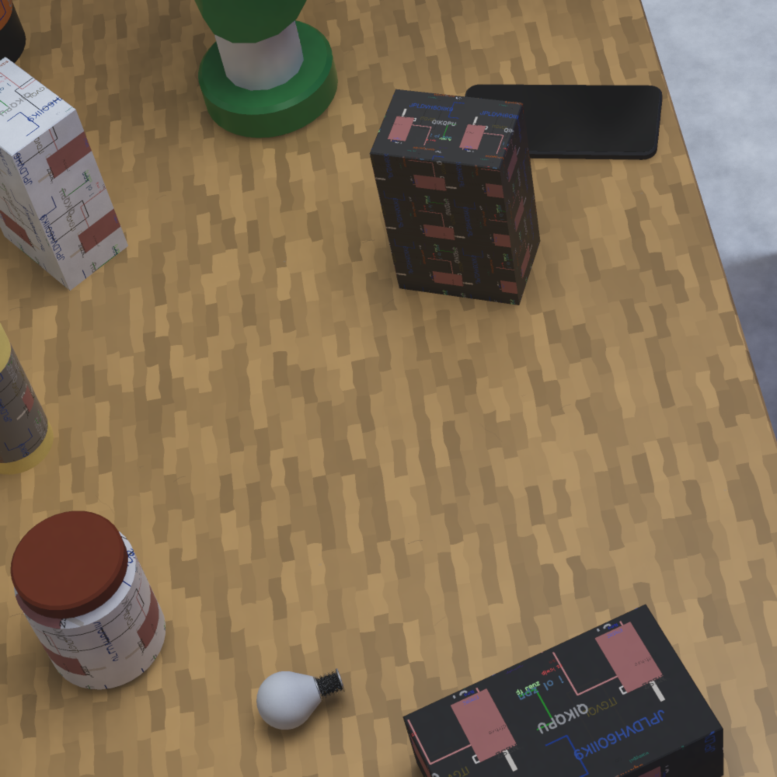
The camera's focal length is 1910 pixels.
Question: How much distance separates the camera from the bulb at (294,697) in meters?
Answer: The bulb at (294,697) sits about 1.23 m away.

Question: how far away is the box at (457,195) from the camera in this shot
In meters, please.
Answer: Its depth is about 1.36 m.

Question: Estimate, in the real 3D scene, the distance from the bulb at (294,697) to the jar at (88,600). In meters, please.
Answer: ~0.15 m

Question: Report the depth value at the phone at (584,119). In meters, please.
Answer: Roughly 1.54 m.

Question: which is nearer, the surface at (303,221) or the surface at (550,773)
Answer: The surface at (550,773).

